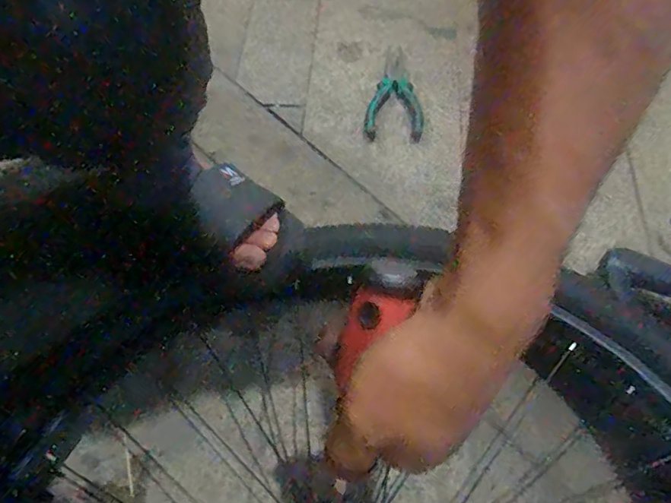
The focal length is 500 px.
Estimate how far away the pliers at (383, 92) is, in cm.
63.8
